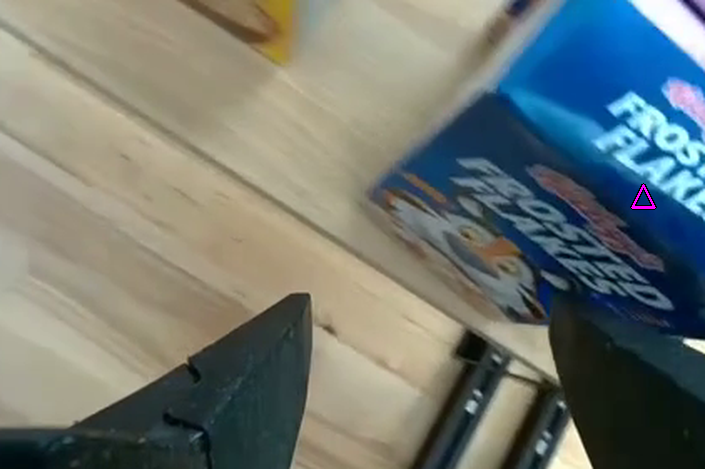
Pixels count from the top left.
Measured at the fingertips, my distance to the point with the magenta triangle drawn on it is 0.044m.
